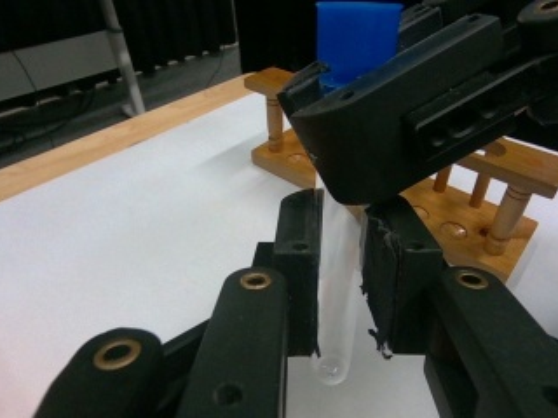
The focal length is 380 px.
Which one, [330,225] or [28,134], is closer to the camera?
[330,225]

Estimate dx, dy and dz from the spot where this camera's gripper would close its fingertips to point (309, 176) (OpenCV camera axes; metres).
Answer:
(0.009, -0.036, 0.215)

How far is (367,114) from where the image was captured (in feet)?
0.225

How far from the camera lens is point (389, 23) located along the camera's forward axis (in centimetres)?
6.8

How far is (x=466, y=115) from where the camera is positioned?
71 millimetres

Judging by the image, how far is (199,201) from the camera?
1.086ft

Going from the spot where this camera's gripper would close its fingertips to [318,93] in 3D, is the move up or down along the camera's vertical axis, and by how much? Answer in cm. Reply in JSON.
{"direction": "up", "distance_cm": 3.4}

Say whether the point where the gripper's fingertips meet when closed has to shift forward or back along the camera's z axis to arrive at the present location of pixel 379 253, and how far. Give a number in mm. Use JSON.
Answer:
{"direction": "back", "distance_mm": 32}

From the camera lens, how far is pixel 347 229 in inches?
3.21

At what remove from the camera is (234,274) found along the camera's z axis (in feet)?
0.245

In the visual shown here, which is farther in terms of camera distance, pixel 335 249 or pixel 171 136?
pixel 171 136

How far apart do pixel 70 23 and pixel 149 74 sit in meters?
0.462

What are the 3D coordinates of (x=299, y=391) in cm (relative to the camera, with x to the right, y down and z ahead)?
(1.1, 9.8, 20.2)

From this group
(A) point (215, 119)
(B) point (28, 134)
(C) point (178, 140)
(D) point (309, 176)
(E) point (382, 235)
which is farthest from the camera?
(B) point (28, 134)

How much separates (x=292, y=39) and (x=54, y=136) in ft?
3.775

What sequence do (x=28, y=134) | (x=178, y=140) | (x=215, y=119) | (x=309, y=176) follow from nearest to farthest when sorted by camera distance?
1. (x=309, y=176)
2. (x=178, y=140)
3. (x=215, y=119)
4. (x=28, y=134)

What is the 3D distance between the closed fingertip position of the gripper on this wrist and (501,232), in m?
0.179

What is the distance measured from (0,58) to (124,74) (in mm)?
417

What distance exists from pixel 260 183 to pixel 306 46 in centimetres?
104.8

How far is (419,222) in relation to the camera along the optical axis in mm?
81

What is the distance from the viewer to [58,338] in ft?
0.772

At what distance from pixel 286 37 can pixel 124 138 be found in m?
0.990

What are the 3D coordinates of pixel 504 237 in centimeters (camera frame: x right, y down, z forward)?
(14.9, 1.9, 23.9)

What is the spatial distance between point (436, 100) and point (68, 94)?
90.44 inches

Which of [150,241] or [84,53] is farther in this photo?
[84,53]

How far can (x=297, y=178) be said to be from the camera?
33.7cm

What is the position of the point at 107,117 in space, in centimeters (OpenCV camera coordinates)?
(-81.5, -43.7, 186.1)
